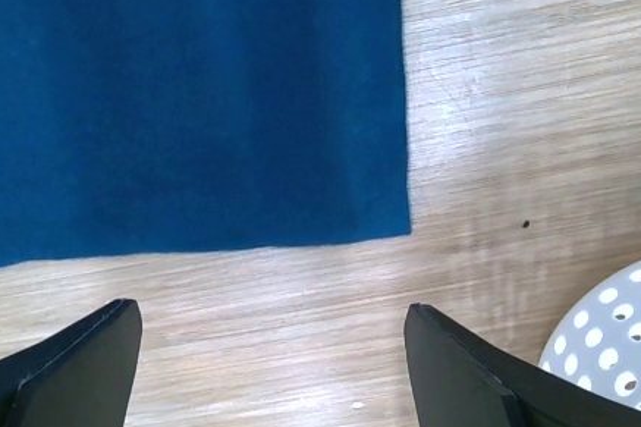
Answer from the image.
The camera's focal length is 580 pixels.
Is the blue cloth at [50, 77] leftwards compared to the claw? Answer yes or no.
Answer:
yes
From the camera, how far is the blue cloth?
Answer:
6.7 in
